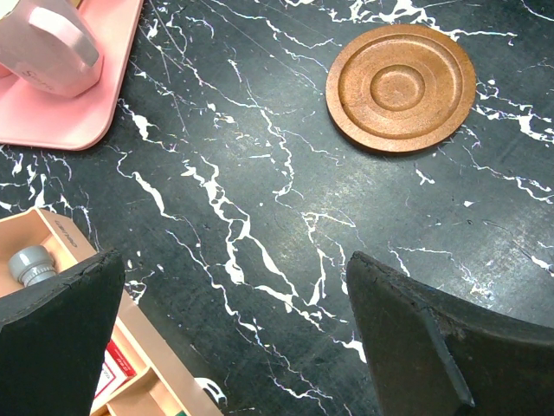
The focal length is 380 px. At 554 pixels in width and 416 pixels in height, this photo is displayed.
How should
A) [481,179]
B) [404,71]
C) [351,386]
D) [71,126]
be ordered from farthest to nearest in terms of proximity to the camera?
[71,126] > [404,71] > [481,179] > [351,386]

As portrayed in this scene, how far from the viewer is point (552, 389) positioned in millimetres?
58

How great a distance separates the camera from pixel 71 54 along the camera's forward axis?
10.44 inches

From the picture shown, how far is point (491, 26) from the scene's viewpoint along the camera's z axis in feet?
1.021

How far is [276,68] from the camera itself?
12.97 inches

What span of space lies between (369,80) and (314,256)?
0.147 metres

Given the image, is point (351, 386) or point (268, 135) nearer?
point (351, 386)

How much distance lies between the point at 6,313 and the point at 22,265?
10.15 inches

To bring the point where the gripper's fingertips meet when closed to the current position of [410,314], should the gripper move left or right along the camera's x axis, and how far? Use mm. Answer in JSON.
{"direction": "right", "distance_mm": 51}

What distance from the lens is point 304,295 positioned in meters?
0.282

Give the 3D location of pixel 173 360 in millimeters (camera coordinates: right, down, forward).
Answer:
(-78, 114, 273)

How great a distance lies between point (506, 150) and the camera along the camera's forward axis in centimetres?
28.7

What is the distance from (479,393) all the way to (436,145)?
0.824 ft

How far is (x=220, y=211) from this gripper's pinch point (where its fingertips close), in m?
0.161

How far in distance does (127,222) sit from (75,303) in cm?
22.9

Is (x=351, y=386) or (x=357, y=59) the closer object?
(x=351, y=386)

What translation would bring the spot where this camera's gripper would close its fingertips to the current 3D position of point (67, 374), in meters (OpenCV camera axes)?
(-0.039, 0.026, -0.054)

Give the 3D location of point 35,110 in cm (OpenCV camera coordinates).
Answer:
(-24.4, -9.9, 35.4)

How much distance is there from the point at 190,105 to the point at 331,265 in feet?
0.613

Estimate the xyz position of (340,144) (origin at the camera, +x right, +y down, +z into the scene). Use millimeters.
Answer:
(50, -51, 305)

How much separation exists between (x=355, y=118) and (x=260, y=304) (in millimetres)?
162

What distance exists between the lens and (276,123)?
0.317 m

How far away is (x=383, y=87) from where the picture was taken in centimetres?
30.5

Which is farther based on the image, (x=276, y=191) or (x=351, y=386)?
(x=276, y=191)

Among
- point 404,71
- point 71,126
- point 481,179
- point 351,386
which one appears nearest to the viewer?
point 351,386

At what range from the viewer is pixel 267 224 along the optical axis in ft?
0.979

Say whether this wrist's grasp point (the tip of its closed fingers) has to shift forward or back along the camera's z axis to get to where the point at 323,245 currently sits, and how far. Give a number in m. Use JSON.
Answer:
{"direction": "forward", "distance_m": 0.140}
